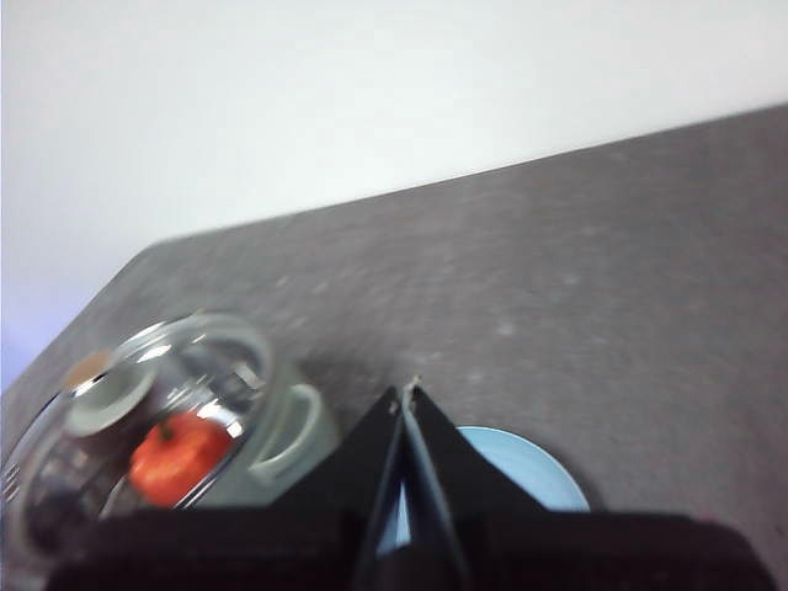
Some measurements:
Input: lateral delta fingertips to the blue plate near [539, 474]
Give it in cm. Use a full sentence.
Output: The side offset from the fingertips to the blue plate near [539, 474] works out to 9.9 cm to the right.
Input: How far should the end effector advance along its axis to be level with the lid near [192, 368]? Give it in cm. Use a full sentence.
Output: The axial distance from the jaws to the lid near [192, 368] is 33.2 cm.
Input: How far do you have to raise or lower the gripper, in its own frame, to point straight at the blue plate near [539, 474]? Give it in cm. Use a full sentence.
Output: The up/down offset of the blue plate near [539, 474] from the tool axis, in the gripper's frame, is 19.5 cm down.
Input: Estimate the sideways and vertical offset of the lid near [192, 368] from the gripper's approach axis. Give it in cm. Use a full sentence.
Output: Aligning the claw with the lid near [192, 368] in the gripper's own frame takes 19.1 cm to the left and 17.4 cm down.
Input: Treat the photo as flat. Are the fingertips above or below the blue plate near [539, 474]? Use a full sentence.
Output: In the photo, the fingertips are above the blue plate near [539, 474].
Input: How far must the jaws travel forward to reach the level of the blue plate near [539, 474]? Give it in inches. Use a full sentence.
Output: The approach-axis offset between the TCP and the blue plate near [539, 474] is 8.4 in.
